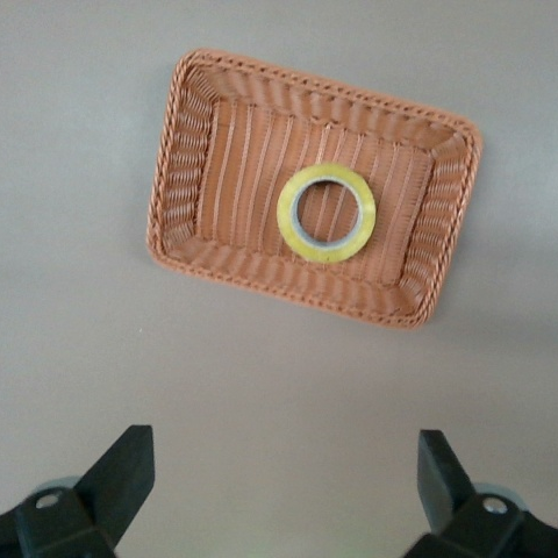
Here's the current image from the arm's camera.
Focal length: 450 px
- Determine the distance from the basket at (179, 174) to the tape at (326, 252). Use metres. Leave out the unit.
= 0.195
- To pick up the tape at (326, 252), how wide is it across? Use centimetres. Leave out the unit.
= 11.5
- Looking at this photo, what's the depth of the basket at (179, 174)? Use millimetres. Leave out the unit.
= 529
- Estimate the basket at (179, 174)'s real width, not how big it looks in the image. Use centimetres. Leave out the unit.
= 24.6
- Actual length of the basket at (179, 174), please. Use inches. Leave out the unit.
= 13.7
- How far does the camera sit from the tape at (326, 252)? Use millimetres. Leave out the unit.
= 540
